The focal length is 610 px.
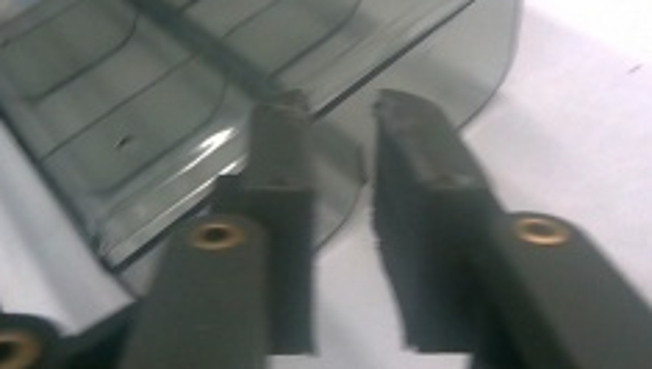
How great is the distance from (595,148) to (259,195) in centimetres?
11.9

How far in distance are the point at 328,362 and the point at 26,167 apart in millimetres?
119

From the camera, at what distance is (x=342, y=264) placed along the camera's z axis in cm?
15.4

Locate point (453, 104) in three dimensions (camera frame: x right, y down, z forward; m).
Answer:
(0.035, -0.022, 0.166)

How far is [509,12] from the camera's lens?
0.516 feet

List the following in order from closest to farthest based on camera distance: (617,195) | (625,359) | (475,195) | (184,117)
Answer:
(625,359)
(475,195)
(617,195)
(184,117)

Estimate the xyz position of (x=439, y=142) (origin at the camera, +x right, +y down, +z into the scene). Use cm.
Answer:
(1.7, -0.6, 9.2)

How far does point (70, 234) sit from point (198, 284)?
122 mm

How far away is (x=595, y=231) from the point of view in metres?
0.150

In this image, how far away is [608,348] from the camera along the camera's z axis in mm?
56

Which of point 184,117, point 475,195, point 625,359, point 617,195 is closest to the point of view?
point 625,359

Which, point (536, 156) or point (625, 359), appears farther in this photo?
point (536, 156)

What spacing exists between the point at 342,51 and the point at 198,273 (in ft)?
0.479

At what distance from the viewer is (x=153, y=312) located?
61 millimetres

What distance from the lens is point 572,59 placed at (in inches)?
7.30

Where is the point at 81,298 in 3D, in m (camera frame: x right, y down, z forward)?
(-0.064, 0.030, 0.158)

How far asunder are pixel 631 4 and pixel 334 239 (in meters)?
0.127

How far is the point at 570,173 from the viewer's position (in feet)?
0.529

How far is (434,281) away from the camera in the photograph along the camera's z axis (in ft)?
0.276

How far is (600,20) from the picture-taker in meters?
0.194

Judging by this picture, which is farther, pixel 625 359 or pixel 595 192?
pixel 595 192

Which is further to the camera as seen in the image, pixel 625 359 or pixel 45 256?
pixel 45 256
